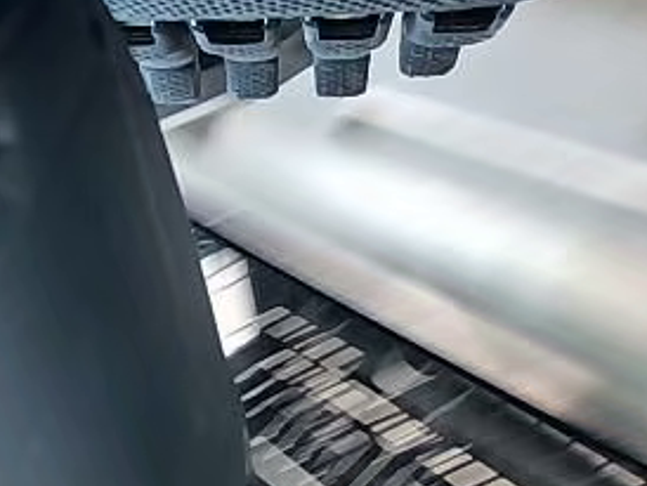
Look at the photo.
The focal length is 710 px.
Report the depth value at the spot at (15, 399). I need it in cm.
From the viewpoint of this photo, the spot at (15, 399) is 5.3 cm away.
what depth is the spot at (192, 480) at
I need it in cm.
The camera is separated from the spot at (192, 480) by 6.7 cm.
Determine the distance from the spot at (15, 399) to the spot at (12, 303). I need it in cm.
The spot at (15, 399) and the spot at (12, 303) sit about 0.8 cm from each other.
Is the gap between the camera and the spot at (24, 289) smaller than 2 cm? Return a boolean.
false
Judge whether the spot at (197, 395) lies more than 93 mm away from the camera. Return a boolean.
false
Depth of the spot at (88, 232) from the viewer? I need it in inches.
The range from the camera to the spot at (88, 232) is 2.2 in.
